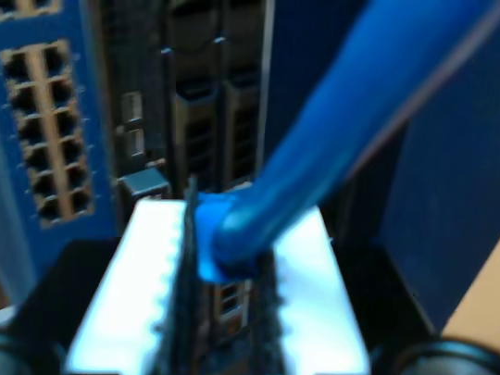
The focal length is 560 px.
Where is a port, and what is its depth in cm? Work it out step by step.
Location: (30, 133)
Edges: (27, 120), (33, 143)
Size in the image = √((33 - 27)² + (143 - 120)²) = 24 px
Actual size ≈ 1.0 cm
Depth = focal length × actual size / size in the image = 560 × 1.0 / 24 = 23.3 cm
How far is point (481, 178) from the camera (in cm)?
36.7
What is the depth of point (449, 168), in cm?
38.5
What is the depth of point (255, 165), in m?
0.318
